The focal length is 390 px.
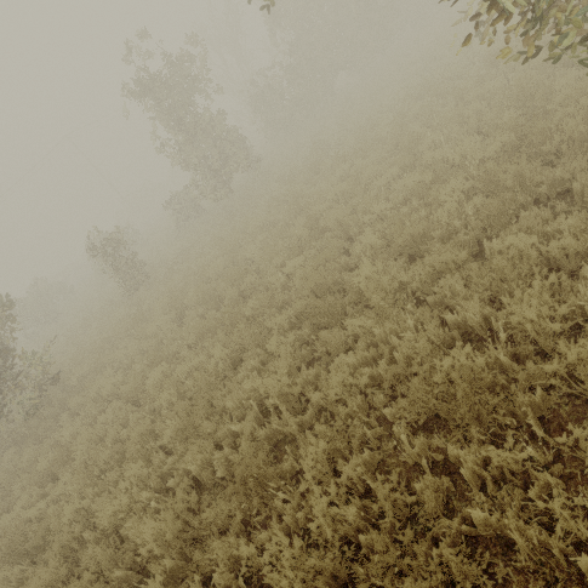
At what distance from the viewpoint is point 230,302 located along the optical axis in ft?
31.9

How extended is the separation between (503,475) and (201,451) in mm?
4140

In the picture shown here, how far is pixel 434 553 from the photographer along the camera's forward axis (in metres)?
2.83

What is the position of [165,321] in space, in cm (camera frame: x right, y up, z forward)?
(-370, -81, 1090)

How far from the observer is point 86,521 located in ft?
20.5

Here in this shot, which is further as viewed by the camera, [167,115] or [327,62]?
[327,62]

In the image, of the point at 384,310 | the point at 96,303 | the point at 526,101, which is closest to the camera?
the point at 384,310

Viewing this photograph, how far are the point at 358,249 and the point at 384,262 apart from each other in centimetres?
70

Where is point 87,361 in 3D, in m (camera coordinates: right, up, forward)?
(-6.87, -2.27, 12.49)

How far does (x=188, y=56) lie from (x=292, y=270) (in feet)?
44.2

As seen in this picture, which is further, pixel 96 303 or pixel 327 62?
pixel 327 62

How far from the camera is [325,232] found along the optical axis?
386 inches

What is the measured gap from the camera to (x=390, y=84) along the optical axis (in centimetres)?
1801

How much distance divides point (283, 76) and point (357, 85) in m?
4.21

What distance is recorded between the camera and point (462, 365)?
413 centimetres

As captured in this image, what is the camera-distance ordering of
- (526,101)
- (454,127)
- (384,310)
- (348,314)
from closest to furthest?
(384,310), (348,314), (526,101), (454,127)

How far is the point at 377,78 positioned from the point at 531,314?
67.8 feet

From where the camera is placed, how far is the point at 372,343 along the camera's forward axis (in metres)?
5.49

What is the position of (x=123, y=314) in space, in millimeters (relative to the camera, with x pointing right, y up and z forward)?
(-6590, -803, 14555)

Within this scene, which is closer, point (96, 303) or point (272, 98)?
point (96, 303)

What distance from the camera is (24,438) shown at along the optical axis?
10.7 m

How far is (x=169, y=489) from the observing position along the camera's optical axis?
5870 millimetres

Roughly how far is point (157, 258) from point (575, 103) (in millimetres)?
16478
